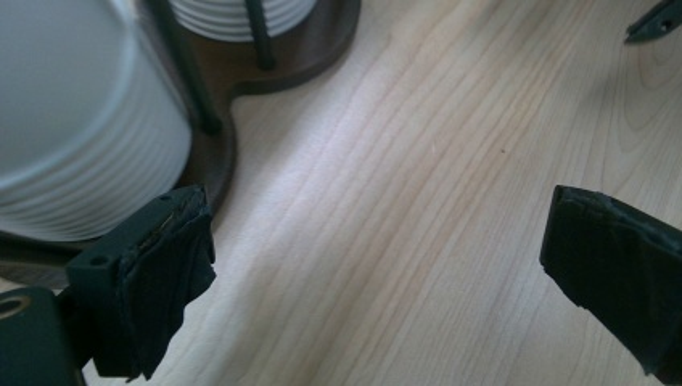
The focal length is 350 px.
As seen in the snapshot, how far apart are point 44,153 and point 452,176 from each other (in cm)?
14.1

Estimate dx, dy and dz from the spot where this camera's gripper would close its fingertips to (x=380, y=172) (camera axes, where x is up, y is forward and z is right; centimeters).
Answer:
(1.1, 4.2, 0.7)

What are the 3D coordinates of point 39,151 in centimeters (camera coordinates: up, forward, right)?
(0.9, 7.8, -6.8)

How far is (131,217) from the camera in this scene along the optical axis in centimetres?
7.3

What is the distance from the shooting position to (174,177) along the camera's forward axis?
129 millimetres

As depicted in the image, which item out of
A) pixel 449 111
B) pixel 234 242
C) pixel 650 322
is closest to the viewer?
pixel 650 322

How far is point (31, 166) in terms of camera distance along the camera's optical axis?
78mm

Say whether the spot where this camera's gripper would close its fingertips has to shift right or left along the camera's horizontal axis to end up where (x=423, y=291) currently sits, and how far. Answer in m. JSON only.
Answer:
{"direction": "right", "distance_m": 0.023}

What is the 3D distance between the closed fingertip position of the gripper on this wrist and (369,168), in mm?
44

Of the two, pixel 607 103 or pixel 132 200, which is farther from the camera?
pixel 607 103

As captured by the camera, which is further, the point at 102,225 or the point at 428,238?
the point at 428,238

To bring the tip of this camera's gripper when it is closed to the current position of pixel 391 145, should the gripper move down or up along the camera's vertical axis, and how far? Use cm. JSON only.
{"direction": "up", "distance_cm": 2.4}

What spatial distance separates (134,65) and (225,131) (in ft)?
0.168

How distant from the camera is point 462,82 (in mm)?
174

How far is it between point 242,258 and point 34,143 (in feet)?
0.249

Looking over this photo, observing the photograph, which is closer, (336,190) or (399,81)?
(336,190)

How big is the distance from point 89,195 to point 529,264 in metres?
0.161

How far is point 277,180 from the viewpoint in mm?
148

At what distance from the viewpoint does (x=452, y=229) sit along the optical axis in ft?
0.487

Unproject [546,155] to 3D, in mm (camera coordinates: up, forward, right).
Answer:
(18, 165, 97)

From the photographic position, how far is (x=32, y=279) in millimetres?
119

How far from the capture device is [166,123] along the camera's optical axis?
0.114 m

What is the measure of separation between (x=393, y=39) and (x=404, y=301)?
129 mm

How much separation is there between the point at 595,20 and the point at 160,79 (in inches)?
9.04

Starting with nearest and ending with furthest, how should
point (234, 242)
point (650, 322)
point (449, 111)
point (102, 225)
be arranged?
point (650, 322) → point (102, 225) → point (234, 242) → point (449, 111)

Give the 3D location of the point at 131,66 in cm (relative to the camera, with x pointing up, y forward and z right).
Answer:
(3.3, 9.1, -5.5)

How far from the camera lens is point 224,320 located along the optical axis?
0.128 metres
